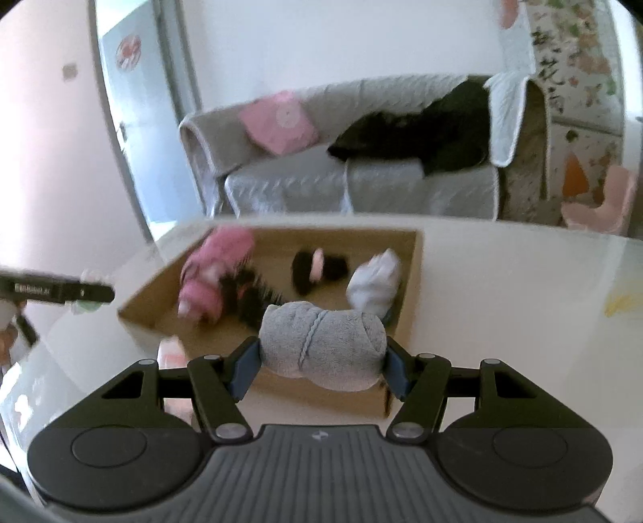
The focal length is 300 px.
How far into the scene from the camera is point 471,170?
90.3 centimetres

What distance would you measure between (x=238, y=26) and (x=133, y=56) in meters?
0.914

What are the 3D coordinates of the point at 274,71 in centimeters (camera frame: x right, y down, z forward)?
(-28.2, -125.7, 153.8)

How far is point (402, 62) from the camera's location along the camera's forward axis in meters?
1.289

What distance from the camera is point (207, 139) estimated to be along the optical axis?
47.59 inches

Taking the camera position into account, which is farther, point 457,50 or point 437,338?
point 457,50

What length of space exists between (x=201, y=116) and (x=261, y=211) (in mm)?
577

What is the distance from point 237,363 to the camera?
0.098 metres

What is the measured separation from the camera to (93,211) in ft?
3.864

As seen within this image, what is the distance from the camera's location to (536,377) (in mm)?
195

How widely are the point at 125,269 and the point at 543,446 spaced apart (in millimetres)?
659

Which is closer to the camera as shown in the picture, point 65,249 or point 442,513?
point 442,513

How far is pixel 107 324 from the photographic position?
37.4cm

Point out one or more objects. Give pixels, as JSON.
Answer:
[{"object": "cord", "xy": [309, 339]}]

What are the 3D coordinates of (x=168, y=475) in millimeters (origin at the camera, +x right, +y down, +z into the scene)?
(-27, 36, 39)

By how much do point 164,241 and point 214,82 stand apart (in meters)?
1.682

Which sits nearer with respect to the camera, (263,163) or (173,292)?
(173,292)

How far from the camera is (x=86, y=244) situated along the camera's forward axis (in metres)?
1.168
